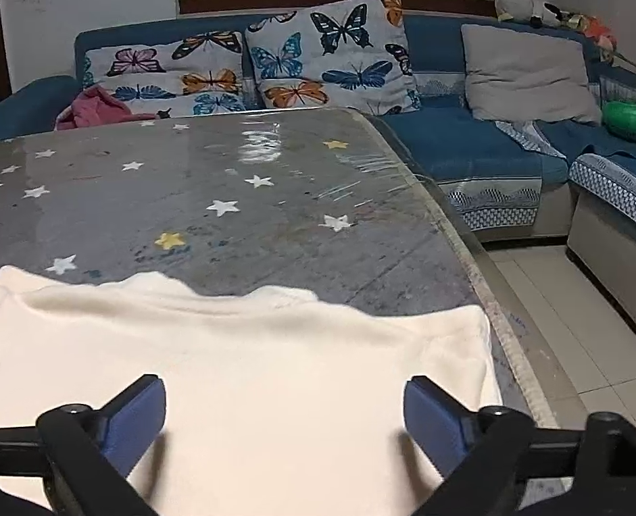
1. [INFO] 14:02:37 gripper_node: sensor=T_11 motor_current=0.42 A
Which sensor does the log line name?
The log line names sensor T_11.
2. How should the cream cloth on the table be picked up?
Pinch a fold or edge of the cloth gently between the fingers and lift it slowly so it doesn't snag or drag.
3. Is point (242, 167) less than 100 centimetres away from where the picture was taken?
yes
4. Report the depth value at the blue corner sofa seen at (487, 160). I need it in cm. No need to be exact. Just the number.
146
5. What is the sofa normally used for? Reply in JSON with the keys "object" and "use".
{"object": "sofa", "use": "sitting or lounging on"}
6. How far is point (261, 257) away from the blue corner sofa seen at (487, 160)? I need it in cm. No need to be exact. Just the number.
131
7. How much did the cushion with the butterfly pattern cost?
I can't tell what it cost, because the photo doesn't show a price.
